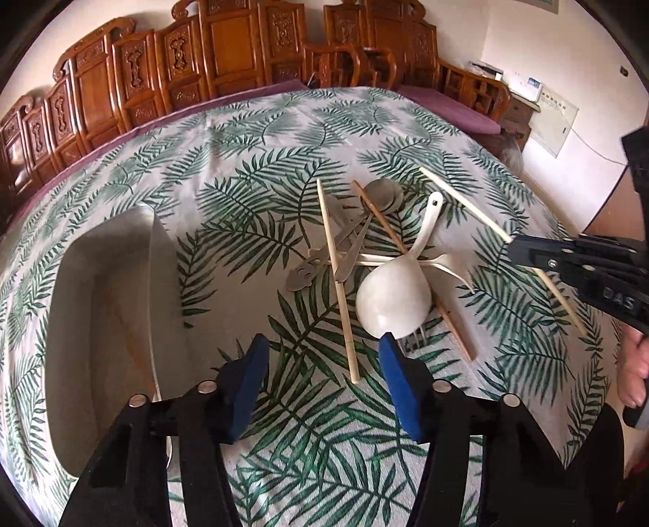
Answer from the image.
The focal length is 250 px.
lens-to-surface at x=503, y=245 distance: 229 mm
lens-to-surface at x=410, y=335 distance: 171 mm
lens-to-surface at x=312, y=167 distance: 286 mm
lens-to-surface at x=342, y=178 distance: 273 mm
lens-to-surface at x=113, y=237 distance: 172 mm
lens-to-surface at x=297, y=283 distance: 194 mm
